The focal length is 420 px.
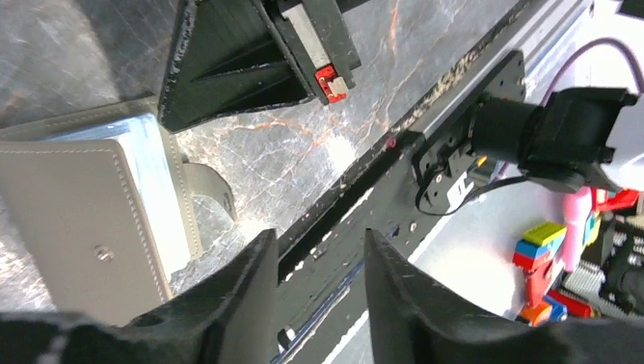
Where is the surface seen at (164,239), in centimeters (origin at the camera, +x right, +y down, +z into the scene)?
(-9.1, 3.3, 24.2)

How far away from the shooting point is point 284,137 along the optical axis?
29.2 centimetres

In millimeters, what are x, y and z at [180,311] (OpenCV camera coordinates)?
(-27, 24, 79)

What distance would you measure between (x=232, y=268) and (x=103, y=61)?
15.5 cm

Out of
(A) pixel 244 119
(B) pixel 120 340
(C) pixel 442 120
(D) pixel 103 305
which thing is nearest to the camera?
(B) pixel 120 340

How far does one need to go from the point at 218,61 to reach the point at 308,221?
180 mm

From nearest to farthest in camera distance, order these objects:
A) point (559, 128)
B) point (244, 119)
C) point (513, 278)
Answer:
point (244, 119), point (559, 128), point (513, 278)

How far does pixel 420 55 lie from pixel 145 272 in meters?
0.284

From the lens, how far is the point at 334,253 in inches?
14.26

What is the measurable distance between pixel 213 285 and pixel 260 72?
0.371ft

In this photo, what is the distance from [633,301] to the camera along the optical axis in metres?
3.363

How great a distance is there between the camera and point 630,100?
31.6 cm

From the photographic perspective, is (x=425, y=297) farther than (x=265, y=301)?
No

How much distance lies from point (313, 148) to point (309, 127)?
0.67 inches

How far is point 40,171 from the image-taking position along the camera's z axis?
18.1 centimetres

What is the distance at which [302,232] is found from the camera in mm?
337

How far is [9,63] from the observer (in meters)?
0.182

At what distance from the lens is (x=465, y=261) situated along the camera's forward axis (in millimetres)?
537

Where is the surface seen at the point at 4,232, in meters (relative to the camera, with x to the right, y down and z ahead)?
(-0.151, 0.024, 0.198)

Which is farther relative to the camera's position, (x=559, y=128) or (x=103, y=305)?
(x=559, y=128)

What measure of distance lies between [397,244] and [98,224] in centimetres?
29.1

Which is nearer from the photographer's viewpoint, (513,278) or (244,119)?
(244,119)

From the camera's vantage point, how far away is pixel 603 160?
316 millimetres
